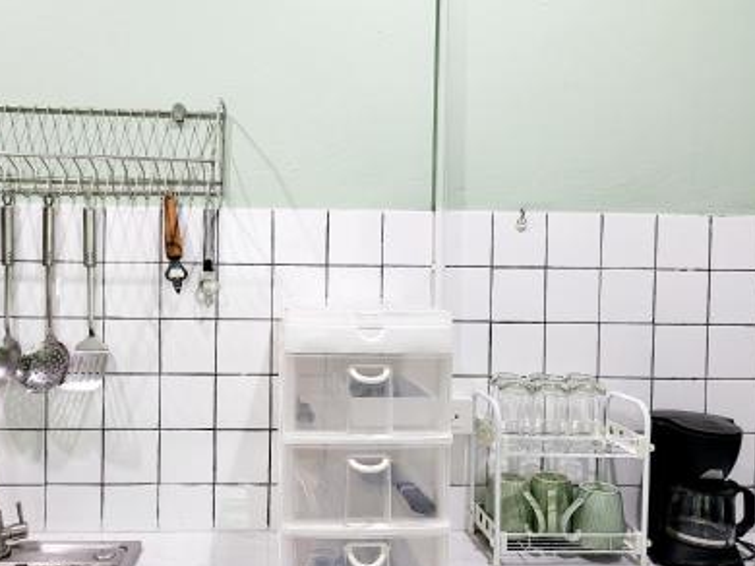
Prompt: Depth estimate for the green mug @ column 599, row 516, please. Tell me briefly.
Response: It's 5.8 feet away.

Prompt: Guess how far the black coffee maker @ column 697, row 495 is from the lens. Tell me briefly.
Response: It's about 5.6 feet away.

Prompt: For this image, determine the depth of point column 515, row 369. Tell me briefly.
Response: About 6.2 feet from the camera.

Prompt: how far is the green mug @ column 599, row 516 from the metal ladle @ column 51, row 347 in real life
Tell me briefly.
Response: approx 3.2 feet

Prompt: Distance of the metal ladle @ column 51, row 347 from the lens? Tell me briefly.
Response: The camera is 5.9 feet from the metal ladle @ column 51, row 347.

